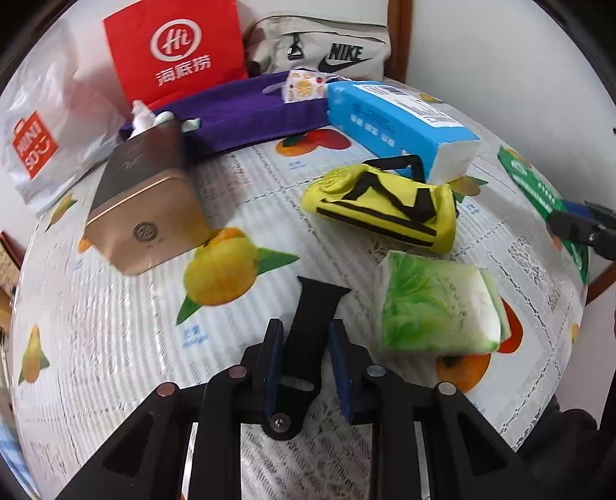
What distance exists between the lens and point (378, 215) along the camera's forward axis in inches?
5.43

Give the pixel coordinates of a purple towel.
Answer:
[246, 112]

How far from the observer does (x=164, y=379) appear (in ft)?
0.36

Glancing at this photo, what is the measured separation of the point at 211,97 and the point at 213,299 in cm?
37.2

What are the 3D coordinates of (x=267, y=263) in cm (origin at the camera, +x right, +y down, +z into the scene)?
(-2.4, -0.2, 15.0)

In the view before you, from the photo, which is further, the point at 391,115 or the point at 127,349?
the point at 391,115

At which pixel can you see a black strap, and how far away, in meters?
(316, 307), 0.133 meters

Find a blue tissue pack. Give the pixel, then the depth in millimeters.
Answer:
[400, 123], 161 millimeters

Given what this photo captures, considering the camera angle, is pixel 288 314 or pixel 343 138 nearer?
pixel 288 314

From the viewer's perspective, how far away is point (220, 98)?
31.5 centimetres

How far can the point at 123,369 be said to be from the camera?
10.9 centimetres

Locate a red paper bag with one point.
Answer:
(173, 50)

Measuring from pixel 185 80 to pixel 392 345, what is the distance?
0.47 meters

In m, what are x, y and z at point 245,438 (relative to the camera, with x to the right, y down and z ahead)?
(-0.030, 0.088, 0.095)

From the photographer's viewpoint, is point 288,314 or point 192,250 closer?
point 288,314

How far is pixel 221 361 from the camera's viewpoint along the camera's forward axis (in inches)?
4.59

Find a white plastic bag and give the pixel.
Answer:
[42, 130]

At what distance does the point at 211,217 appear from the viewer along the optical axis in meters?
0.18

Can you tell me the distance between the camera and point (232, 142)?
0.21 metres

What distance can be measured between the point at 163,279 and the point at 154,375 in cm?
6.8

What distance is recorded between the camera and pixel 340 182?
159mm

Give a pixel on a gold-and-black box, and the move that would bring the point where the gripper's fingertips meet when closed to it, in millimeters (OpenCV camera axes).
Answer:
(146, 200), offset (-93, -74, -18)

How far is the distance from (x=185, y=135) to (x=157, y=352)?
0.20 meters
